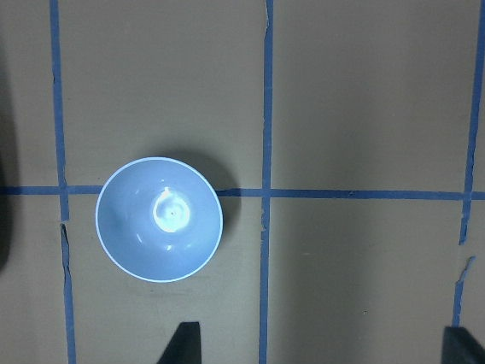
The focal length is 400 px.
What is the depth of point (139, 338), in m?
0.498
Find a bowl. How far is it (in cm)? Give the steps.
Pixel: (158, 211)
Endpoints: (96, 219), (222, 219)
Size in pixels = 222 - 96 = 126 px
Physical size ≈ 13.4 cm
Distance from the camera = focal length × physical size / size in pixels = 400 × 13.4 / 126 = 42.5 cm
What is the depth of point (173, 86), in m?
0.453
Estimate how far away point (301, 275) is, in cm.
48.5
